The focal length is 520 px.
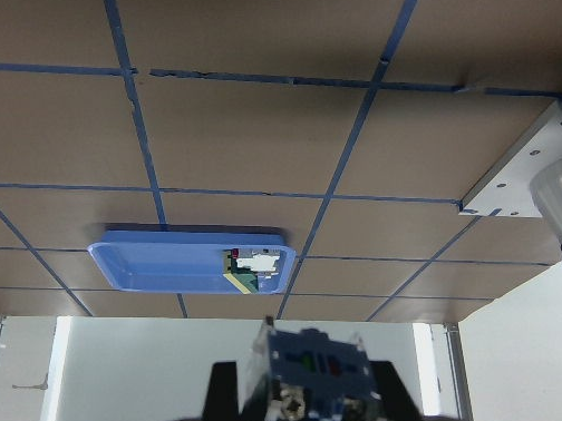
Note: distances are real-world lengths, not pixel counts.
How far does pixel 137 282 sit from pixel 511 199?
2.229 feet

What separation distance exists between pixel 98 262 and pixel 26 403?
5.910ft

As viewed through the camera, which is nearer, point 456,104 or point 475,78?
point 475,78

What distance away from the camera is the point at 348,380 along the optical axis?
141 millimetres

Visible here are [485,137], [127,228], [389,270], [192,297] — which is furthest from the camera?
[192,297]

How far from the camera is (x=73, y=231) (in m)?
0.819

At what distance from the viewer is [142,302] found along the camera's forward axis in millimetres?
1191

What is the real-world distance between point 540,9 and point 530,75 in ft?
0.281

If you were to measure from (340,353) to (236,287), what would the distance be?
2.893ft

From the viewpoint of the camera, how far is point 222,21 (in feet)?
1.414

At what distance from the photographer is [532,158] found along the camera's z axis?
0.625m

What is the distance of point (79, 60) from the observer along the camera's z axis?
0.468 metres

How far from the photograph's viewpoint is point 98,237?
845 mm

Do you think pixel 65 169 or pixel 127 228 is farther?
pixel 127 228

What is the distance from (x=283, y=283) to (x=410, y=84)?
0.550 meters

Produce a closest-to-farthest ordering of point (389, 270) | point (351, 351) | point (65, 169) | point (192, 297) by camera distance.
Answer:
point (351, 351) → point (65, 169) → point (389, 270) → point (192, 297)

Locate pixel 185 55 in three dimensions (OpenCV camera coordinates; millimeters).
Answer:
(-86, -141, 466)

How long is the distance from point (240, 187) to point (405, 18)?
0.334 m

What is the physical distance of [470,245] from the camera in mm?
906

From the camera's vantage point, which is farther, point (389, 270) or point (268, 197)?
point (389, 270)

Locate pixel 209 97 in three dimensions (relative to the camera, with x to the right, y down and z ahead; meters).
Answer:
(-0.073, -0.114, 0.522)

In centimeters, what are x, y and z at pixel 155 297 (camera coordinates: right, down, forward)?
(-28.3, 19.8, 116.5)

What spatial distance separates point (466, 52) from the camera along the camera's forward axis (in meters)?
0.473
